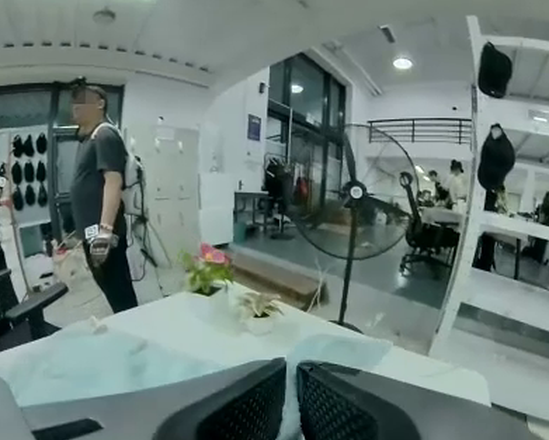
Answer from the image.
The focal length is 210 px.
<question>Can you tell how far the spot at (x=225, y=207) is from the camera, in metres? Use a full sentence.</question>
<answer>From where the picture was taken, the spot at (x=225, y=207) is about 3.07 m away.</answer>
<question>How far from the camera would you say the spot at (x=117, y=106) is, in metres? Tell me briefly.</question>
<answer>The spot at (x=117, y=106) sits 2.50 m from the camera.</answer>
<question>Looking from the camera, how much further away is the spot at (x=260, y=63) than the spot at (x=451, y=215), in metres? Use a full sentence.</question>
<answer>From the viewpoint, the spot at (x=260, y=63) is farther than the spot at (x=451, y=215) by approximately 0.70 m.</answer>
<question>Give the 3D distance separating the spot at (x=451, y=215) and the spot at (x=145, y=149). Answer in metres. Use a full sentence.</question>
<answer>Taking depth into account, the spot at (x=451, y=215) and the spot at (x=145, y=149) are 3.41 m apart.</answer>
<question>Range to the spot at (x=320, y=387), in metres? Use a full sentence.</question>
<answer>The z-distance from the camera to the spot at (x=320, y=387) is 0.07 m.</answer>
<question>Tell me how far into the scene the spot at (x=180, y=353) sits, measured from the camera. Answer in metres. Use a full sentence.</question>
<answer>Along the camera's viewing axis, the spot at (x=180, y=353) is 0.31 m out.</answer>
<question>dist the spot at (x=320, y=387) to the spot at (x=260, y=63), in metres? Use a full sentence.</question>
<answer>The straight-line distance between the spot at (x=320, y=387) and the spot at (x=260, y=63) is 3.16 m.</answer>
